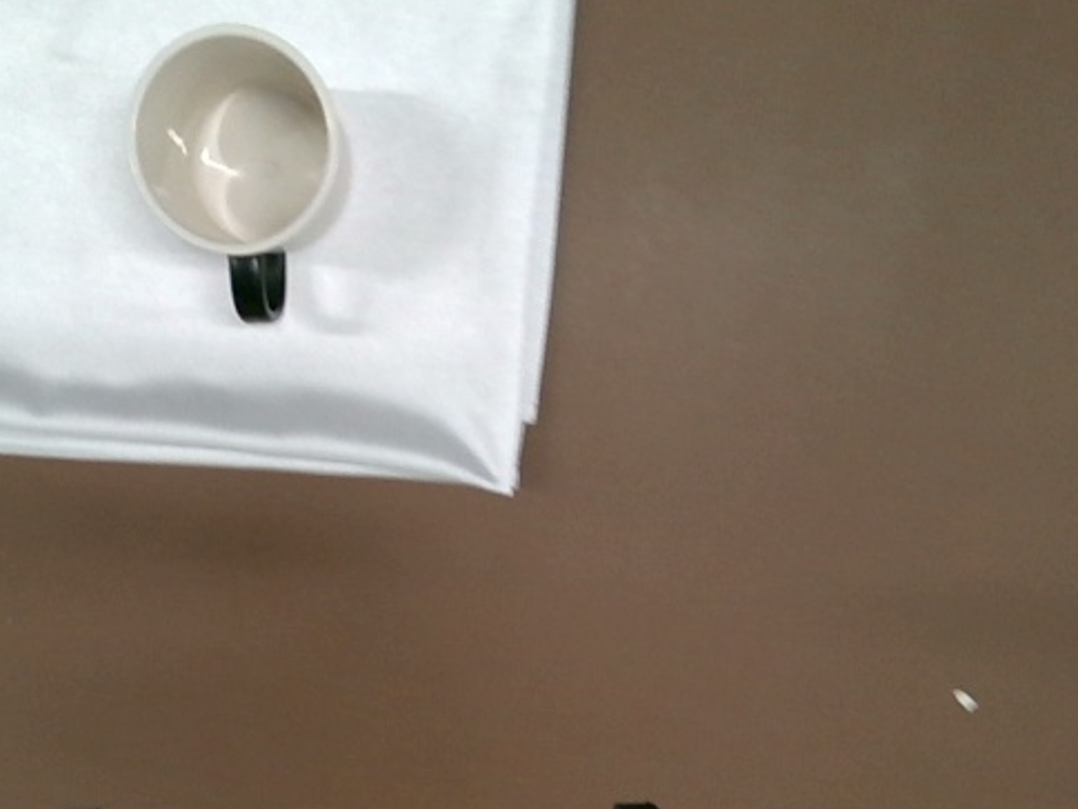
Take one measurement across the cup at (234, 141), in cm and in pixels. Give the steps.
True span ≈ 10.5 cm
Opposite edges: (161, 51), (309, 232)
Span in the image = √((309 − 161)² + (232 − 51)²) = 234 px
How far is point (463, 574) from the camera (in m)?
0.501
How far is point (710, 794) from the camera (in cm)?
52.3
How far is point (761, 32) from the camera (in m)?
0.432
